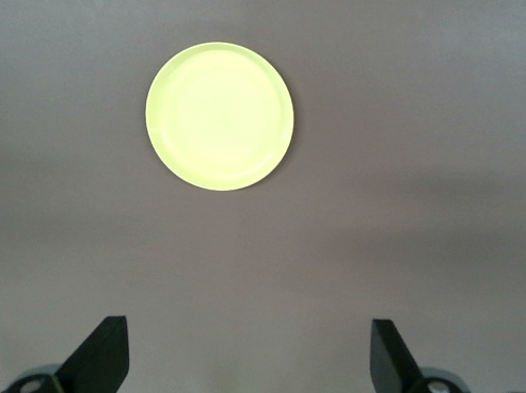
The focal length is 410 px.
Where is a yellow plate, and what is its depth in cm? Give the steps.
Position in the image: (218, 103)
Edge pixels: (219, 43), (219, 190)
Size in the image = 190 - 43 = 147 px
Actual size: about 18.5 cm
Distance from the camera = focal length * actual size / size in the image = 410 * 18.5 / 147 = 51.6 cm
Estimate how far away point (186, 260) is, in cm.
58.2
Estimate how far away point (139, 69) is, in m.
0.523
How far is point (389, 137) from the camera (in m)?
0.537
